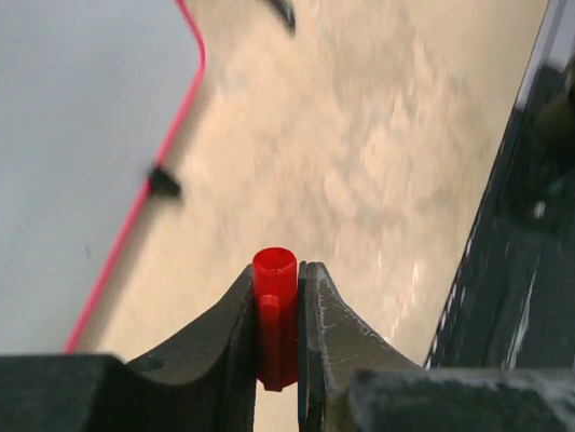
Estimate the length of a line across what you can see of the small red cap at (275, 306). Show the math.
Actual span ≈ 3.6 cm
Edge pixels: (275, 247), (275, 390)
Span in pixels = 390 - 247 = 143 px
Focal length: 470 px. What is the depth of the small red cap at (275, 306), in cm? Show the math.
Depth = focal length * actual span / span in pixels = 470 * 3.6 / 143 = 11.8 cm
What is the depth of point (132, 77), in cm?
30.2
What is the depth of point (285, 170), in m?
0.386
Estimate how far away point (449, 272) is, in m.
0.383
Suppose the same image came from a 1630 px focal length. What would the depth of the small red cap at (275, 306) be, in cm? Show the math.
Depth = focal length * actual span / span in pixels = 1630 * 3.6 / 143 = 41.0 cm
